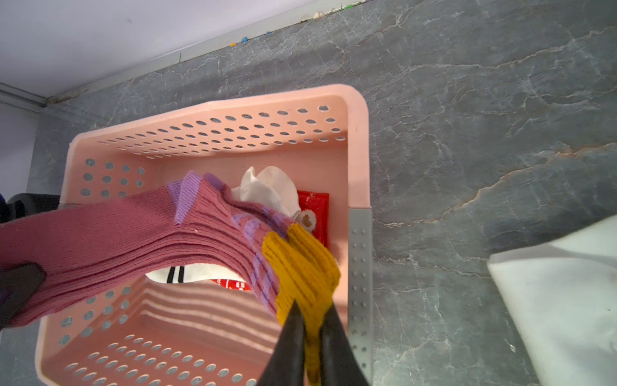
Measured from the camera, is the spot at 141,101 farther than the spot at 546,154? Yep
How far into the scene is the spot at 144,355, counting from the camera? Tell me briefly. I'd estimate 21.2cm.
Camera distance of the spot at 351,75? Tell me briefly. 21.0cm.
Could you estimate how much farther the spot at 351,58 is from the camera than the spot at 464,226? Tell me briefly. It's 4.9cm deeper.
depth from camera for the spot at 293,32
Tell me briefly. The depth is 24.1cm.
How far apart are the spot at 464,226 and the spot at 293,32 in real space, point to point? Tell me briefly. Approximately 24.4cm.
